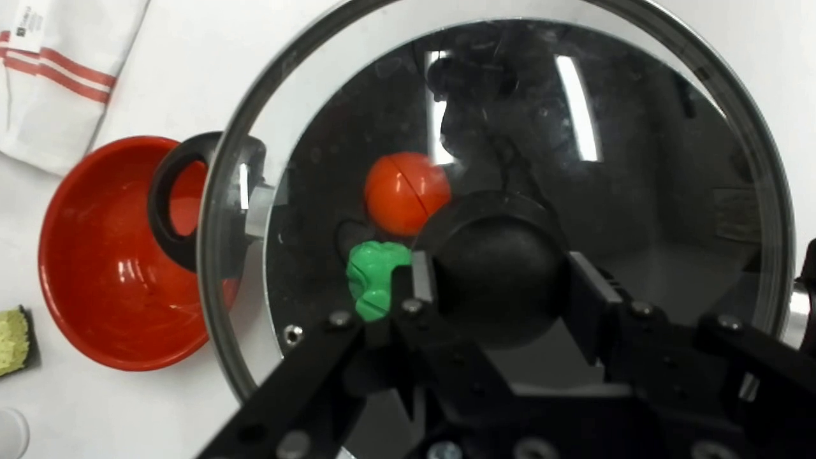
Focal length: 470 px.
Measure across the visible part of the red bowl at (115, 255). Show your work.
Physical size: about 15.5 cm
Opposite edges: (98, 150), (133, 370)
Size in pixels = sqrt((133 - 98)^2 + (370 - 150)^2) = 223 px
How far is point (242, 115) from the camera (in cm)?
22.0
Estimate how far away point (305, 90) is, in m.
0.222
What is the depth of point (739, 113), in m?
0.201
